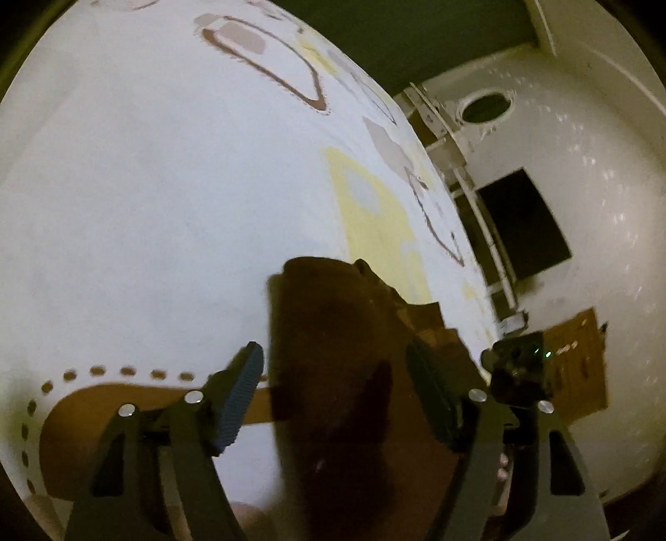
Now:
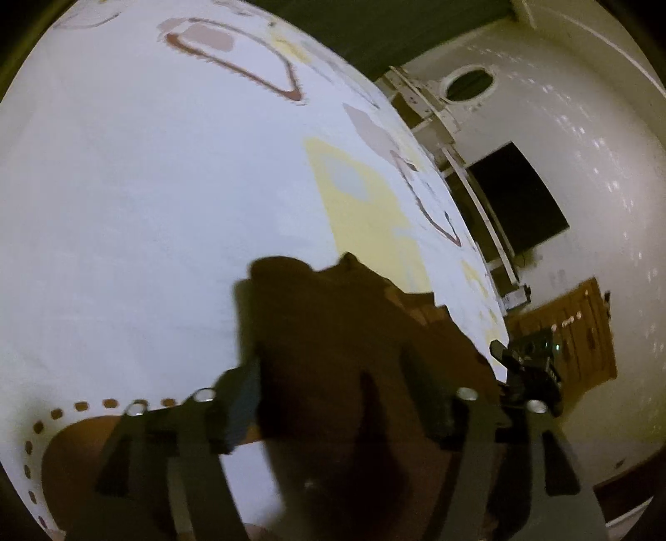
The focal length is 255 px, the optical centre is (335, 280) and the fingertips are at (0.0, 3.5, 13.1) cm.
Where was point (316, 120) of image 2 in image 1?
[337, 131]
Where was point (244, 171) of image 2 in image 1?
[275, 170]
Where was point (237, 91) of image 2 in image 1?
[267, 94]
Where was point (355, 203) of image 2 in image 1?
[369, 213]
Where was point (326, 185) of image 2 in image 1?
[344, 193]
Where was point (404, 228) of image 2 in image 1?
[411, 241]
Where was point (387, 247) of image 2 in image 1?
[395, 256]
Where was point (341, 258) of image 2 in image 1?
[355, 264]
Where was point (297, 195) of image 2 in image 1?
[318, 200]
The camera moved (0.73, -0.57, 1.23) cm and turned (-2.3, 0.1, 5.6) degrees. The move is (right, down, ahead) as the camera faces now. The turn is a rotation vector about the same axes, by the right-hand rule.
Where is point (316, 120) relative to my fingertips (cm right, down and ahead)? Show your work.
Match in image 1: (337, 131)
Lens distortion: too large to triangulate
Estimated depth ≈ 25.9 cm
Right of the camera ≈ -2.3 cm
Down from the camera ≈ -18.9 cm
Offset = (right, down, depth) - fingertips = (-2.3, -18.9, 25.9) - (0.0, 3.5, 13.1) = (-2.3, -22.4, 12.8) cm
Between the fingers? no
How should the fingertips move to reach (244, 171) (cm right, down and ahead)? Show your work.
Match in image 1: (275, 170)
Lens distortion: too large to triangulate
Estimated depth ≈ 14.0 cm
Right of the camera ≈ -5.6 cm
Down from the camera ≈ -6.7 cm
Offset = (right, down, depth) - fingertips = (-5.6, -6.7, 14.0) - (0.0, 3.5, 13.1) = (-5.6, -10.2, 0.9) cm
Between the fingers? no
